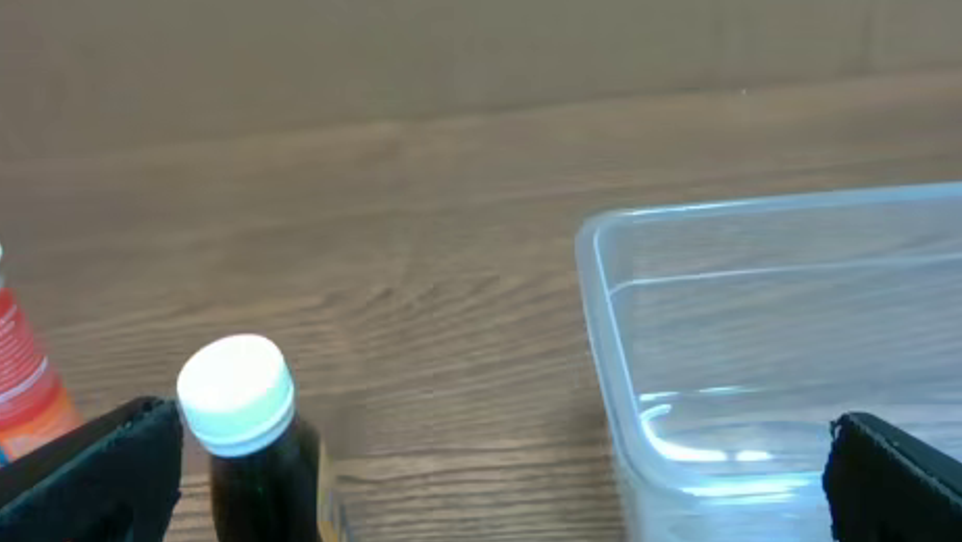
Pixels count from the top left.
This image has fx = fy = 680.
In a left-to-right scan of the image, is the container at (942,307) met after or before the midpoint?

after

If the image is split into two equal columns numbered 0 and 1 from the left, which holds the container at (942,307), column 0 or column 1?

column 1

